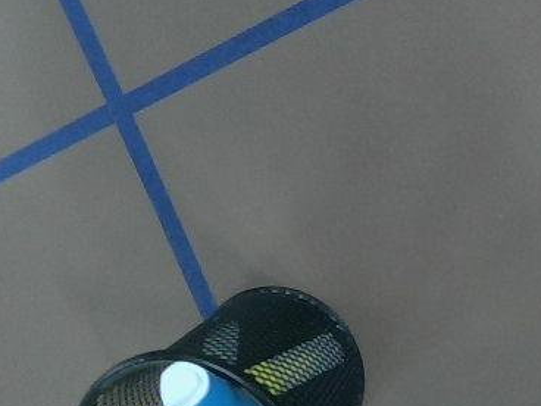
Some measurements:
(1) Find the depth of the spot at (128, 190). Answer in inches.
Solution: Close to 13.2 in.
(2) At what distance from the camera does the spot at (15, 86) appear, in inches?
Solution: The camera is 13.8 in from the spot at (15, 86).
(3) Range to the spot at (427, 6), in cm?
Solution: That's 27.5 cm.
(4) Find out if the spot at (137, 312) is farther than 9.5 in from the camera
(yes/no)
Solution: yes
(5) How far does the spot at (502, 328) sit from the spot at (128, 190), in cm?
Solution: It comes to 18.5 cm.
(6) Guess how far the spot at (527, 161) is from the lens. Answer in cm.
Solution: I'd say 26.9 cm.
